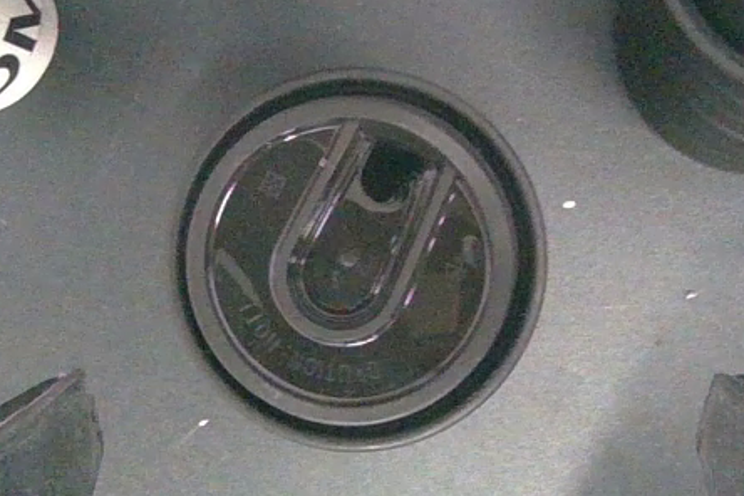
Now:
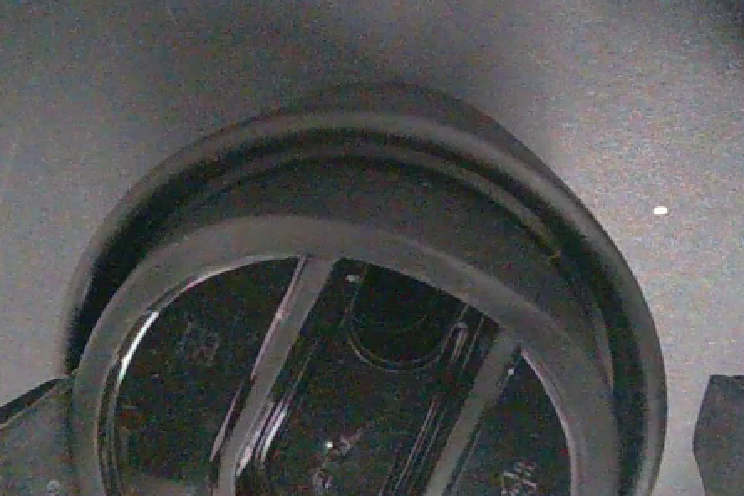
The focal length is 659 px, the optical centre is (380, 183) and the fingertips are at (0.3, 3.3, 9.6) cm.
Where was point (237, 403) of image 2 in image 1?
[292, 218]
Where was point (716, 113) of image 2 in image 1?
[602, 136]
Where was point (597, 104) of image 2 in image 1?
[520, 127]
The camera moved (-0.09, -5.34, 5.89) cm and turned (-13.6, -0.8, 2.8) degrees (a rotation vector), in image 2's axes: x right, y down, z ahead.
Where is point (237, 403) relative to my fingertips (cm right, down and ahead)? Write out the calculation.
Same point in image 1: (292, 218)
Lens distortion: small
With the camera's turn undone = (292, 218) rotated by (13.6, 0.8, -2.8) degrees = (298, 64)
Disparity in y = 64 - 403 = -339 px
Pixels from centre = 64 - 183 = -119 px
Depth = (focal length * move down - pixels from centre * move ahead) / disparity = (659 * (-5.34) - (-119) * 5.89) / (-339) = (-3519.06 - (-700.91)) / (-339) = -2818.15 / (-339) = 8.3 cm
Right of the camera = (x - centre x) * depth / focal length = (237 - 380) * 8.3 / 659 = -1.8 cm
Down from the camera = (y - centre y) * depth / focal length = (403 - 183) * 8.3 / 659 = 2.8 cm
From the fingertips = (right, down, depth) - fingertips = (-1.8, 2.8, 8.3) - (0.3, 3.3, 9.6) = (-2.1, -0.5, -1.3) cm
Between the fingers? maybe
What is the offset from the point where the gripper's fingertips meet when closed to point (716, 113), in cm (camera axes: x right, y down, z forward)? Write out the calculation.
Same point in image 1: (602, 136)
Lens distortion: small
With the camera's turn undone = (602, 136) rotated by (13.6, 0.8, -2.8) degrees = (617, -40)
Disparity in y = -40 - 113 = -153 px
Pixels from centre = -40 - 183 = -223 px
Depth = (focal length * move down - pixels from centre * move ahead) / disparity = (659 * (-5.34) - (-223) * 5.89) / (-153) = (-3519.06 - (-1313.47)) / (-153) = -2205.59 / (-153) = 14.4 cm
Right of the camera = (x - centre x) * depth / focal length = (716 - 380) * 14.4 / 659 = 7.3 cm
Down from the camera = (y - centre y) * depth / focal length = (113 - 183) * 14.4 / 659 = -1.5 cm
From the fingertips = (right, down, depth) - fingertips = (7.3, -1.5, 14.4) - (0.3, 3.3, 9.6) = (7.0, -4.8, 4.8) cm
Between the fingers? no
